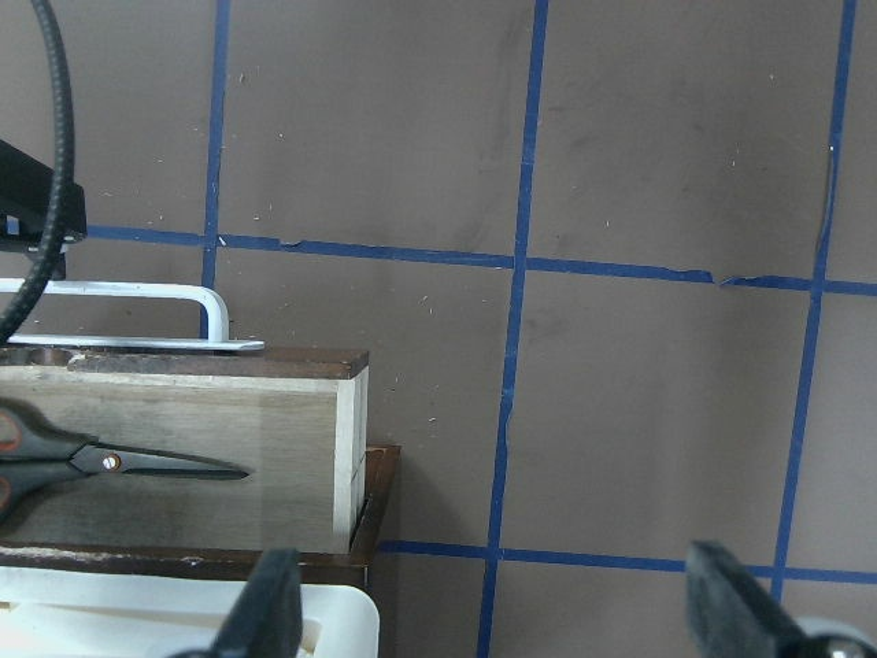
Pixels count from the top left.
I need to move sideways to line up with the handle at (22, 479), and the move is 23 cm to the left.
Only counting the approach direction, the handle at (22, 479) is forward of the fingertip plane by 16 cm.
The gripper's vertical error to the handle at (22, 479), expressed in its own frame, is 4 cm down.
